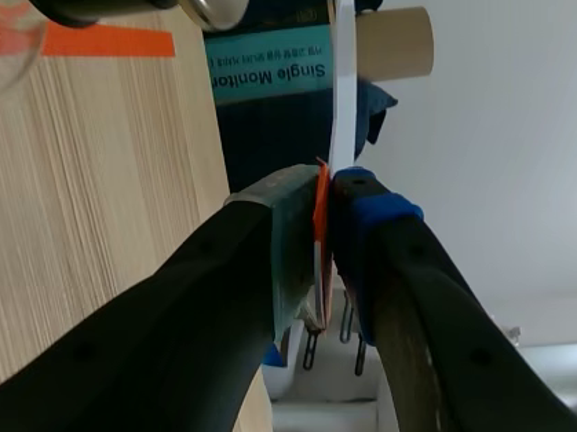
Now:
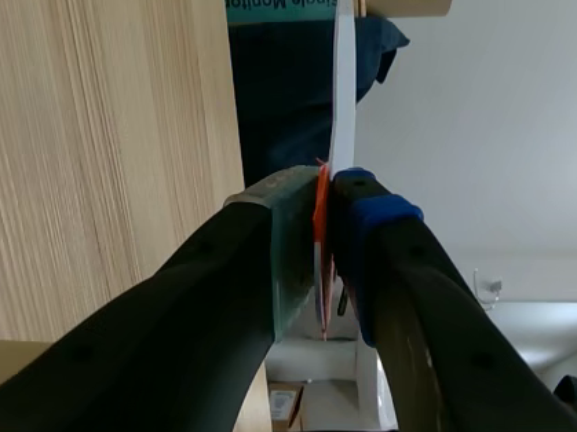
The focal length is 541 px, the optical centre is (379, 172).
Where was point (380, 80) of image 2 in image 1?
[372, 141]
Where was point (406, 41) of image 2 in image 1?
[395, 102]
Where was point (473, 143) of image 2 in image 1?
[475, 190]
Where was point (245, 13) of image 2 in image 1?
[233, 90]
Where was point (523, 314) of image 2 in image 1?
[545, 358]
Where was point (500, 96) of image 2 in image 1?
[497, 142]
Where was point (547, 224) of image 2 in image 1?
[559, 265]
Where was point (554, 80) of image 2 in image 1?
[548, 122]
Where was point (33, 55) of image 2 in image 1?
[17, 164]
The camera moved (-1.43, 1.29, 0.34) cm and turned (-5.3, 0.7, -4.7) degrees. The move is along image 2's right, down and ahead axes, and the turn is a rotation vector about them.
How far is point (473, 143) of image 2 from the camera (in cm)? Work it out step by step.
In image 1: (475, 190)
Lens distortion: small
Without the rotation = (475, 190) rotated by (5.3, -0.7, 4.7) degrees = (469, 148)
Shift in y = 148 - 143 = 5 px, too small to triangulate
Depth by eye ~ 174.5 cm
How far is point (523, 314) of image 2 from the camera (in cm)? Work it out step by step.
In image 1: (545, 358)
Lens distortion: small
Without the rotation = (545, 358) rotated by (5.3, -0.7, 4.7) degrees = (520, 315)
Shift in x = 520 - 523 = -3 px, too small to triangulate
Depth by eye ~ 262.9 cm
